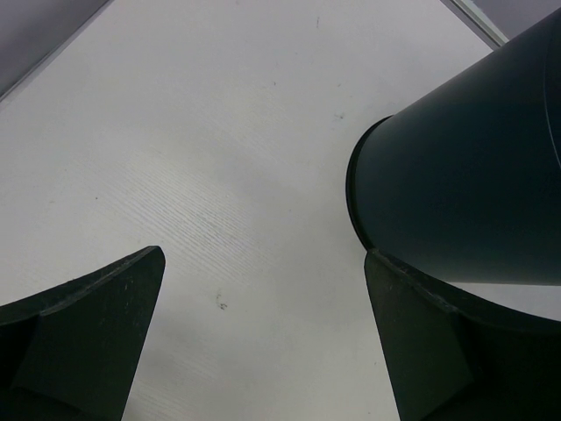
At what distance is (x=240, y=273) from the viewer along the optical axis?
36.7cm

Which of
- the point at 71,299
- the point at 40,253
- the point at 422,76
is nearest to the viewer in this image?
the point at 71,299

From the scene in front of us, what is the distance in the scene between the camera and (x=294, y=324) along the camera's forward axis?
0.38 meters

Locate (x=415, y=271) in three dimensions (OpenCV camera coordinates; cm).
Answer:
(4.6, 1.8, 11.3)

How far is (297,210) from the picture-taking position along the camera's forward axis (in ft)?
1.31

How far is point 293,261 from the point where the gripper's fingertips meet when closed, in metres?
0.24

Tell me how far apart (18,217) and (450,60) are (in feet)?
1.95

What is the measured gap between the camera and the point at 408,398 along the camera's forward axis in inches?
4.12

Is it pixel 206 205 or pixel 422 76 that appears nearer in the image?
pixel 206 205

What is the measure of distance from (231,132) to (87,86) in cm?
15.5

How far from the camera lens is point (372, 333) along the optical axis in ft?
1.32

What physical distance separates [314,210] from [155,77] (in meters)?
0.23

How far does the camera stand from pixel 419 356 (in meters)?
0.10

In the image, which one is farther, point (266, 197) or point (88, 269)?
point (266, 197)

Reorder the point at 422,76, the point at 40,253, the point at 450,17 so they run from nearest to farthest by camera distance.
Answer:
the point at 40,253 → the point at 422,76 → the point at 450,17

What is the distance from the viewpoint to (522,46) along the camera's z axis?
238mm

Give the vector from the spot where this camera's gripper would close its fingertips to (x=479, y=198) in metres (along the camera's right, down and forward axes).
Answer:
(0.159, -0.030, 0.109)

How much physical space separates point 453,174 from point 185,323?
28.2 centimetres

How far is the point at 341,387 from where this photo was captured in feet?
1.25

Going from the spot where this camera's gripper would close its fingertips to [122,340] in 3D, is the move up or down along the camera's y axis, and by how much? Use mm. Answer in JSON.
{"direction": "down", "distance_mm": 23}

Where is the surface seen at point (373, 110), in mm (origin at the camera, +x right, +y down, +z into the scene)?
(130, -141, 457)

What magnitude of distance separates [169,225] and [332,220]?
187mm

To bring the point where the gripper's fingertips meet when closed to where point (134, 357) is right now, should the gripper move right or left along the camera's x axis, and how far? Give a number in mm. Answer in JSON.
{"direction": "left", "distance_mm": 45}

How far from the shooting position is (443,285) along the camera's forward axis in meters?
0.10

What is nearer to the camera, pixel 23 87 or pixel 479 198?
pixel 479 198

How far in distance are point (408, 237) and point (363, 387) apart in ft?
0.60

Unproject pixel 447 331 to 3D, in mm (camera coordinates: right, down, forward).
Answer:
(41, 28, 81)
